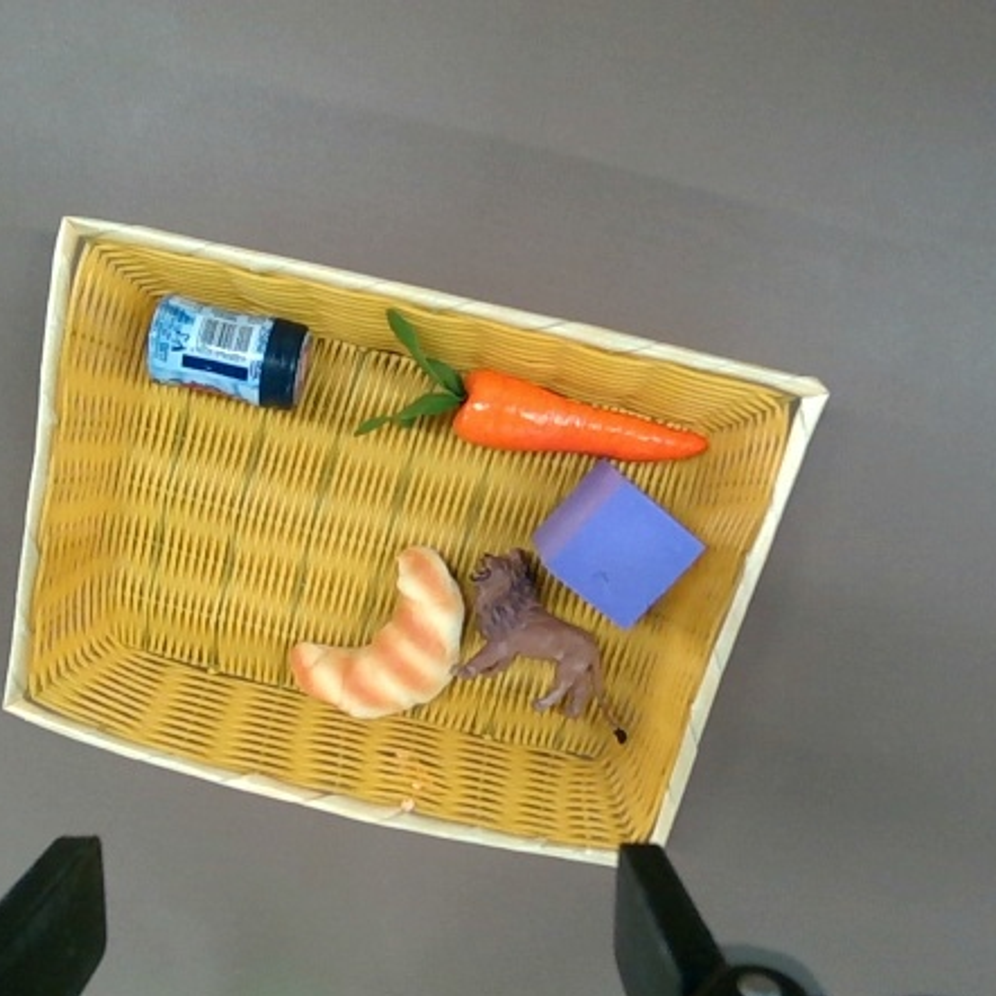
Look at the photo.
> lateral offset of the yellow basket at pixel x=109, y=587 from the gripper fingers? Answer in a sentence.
Measured sideways from the fingers, the position of the yellow basket at pixel x=109, y=587 is 7.1 in to the left.
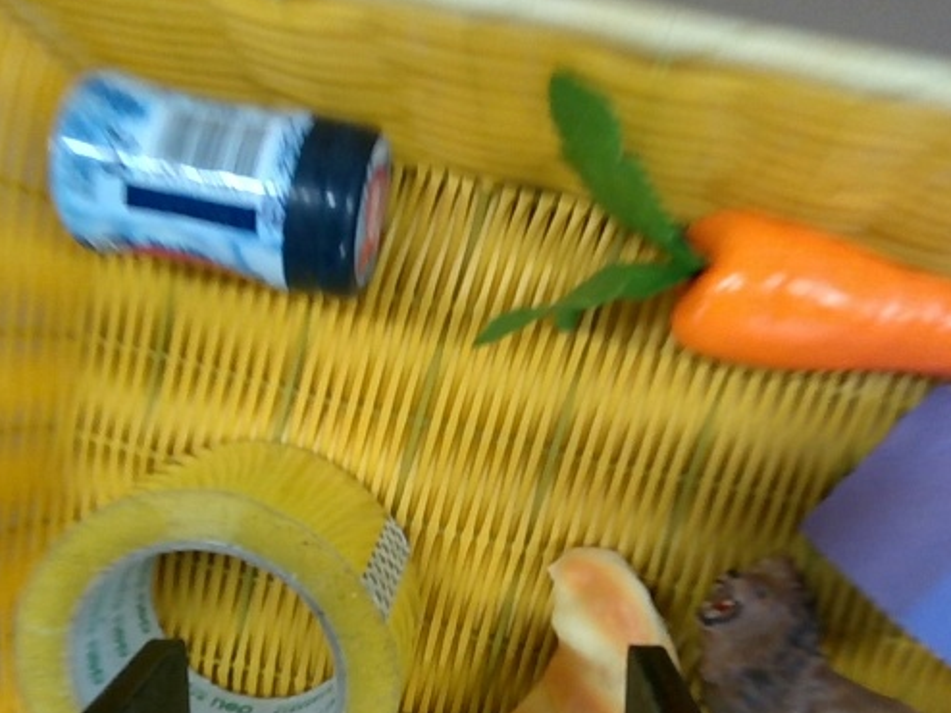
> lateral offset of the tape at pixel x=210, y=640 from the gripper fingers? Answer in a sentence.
Measured sideways from the fingers, the position of the tape at pixel x=210, y=640 is 3.0 in to the left.
